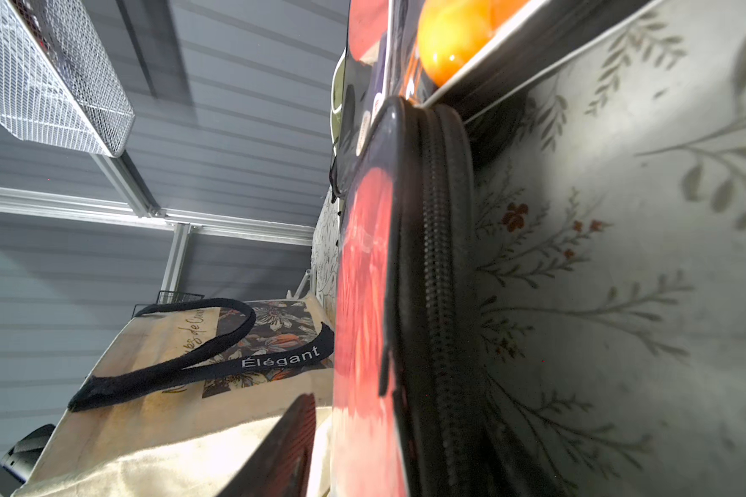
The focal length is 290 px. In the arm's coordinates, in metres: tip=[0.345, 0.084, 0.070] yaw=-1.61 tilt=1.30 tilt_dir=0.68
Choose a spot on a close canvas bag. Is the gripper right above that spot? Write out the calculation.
Close canvas bag: at (148, 444)
Where the gripper would land: (530, 403)
Gap right in the picture ≈ -0.226 m
Gap up in the picture ≈ -0.047 m
Picture right, in the arm's axes = (cos(yaw), sin(yaw)) = (cos(-1.61), sin(-1.61)) = (-0.039, -0.999)
Picture up, in the arm's axes = (-sin(yaw), cos(yaw)) = (0.999, -0.039)
Move = gap right · picture right + gap up · picture up = -0.226 · (-0.039, -0.999) + (-0.047) · (0.999, -0.039) = (-0.038, 0.228) m
New position = tip + move = (0.345, 0.084) + (-0.038, 0.228) = (0.307, 0.312) m
Length of the move = √((-0.038)² + 0.228²) = 0.231 m
Lined up (within 0.02 m)? 0.231 ≥ 0.02, so no
